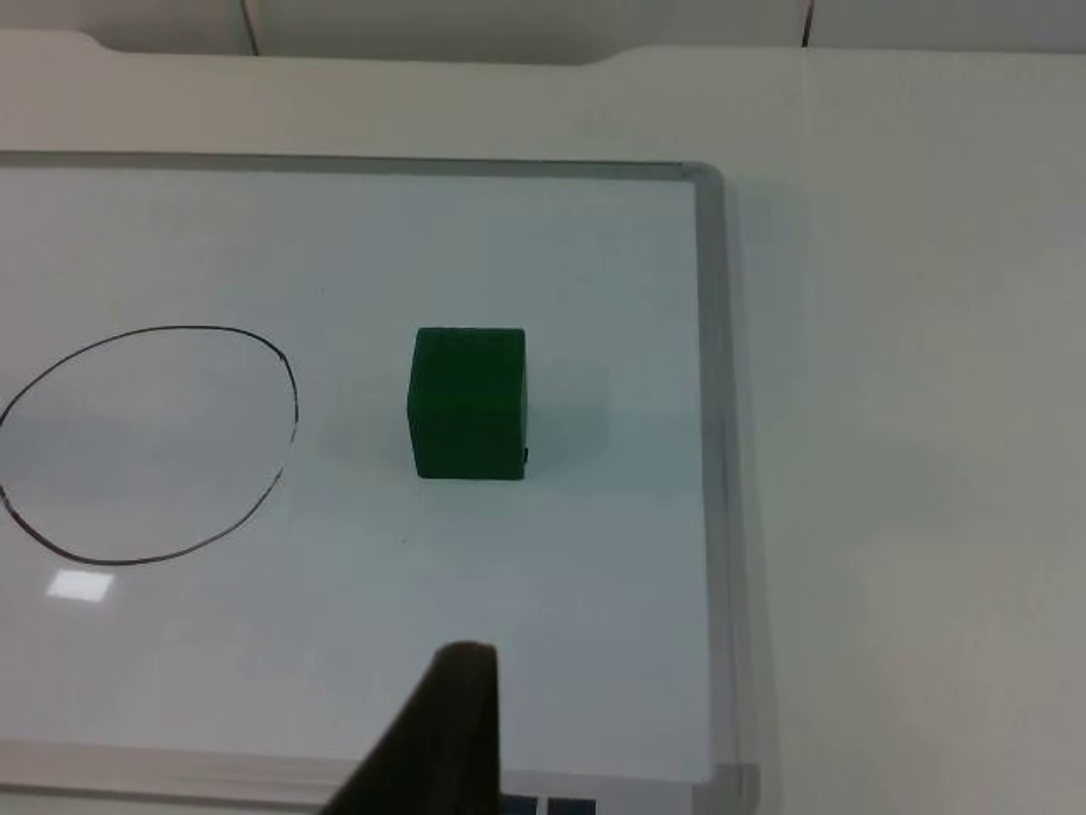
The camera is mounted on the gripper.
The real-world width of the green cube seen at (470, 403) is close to 5.0 cm.
